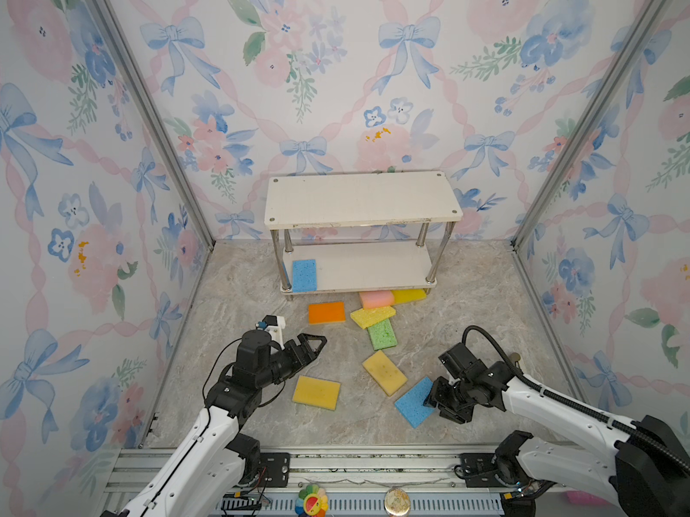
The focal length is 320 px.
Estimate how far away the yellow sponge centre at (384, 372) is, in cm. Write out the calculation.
Physical span ≈ 12.1 cm
Opposite edges: (368, 356), (400, 388)
Span in pixels = √((400 - 368)² + (388 - 356)²) = 45 px
Distance = focal length × physical span / span in pixels = 320 × 12.1 / 45 = 86.0 cm
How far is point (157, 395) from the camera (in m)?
0.92
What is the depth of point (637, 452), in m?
0.42
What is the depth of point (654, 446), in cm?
41.5
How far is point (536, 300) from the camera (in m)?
1.11
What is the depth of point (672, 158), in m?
0.68
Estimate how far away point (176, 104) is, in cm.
87.9
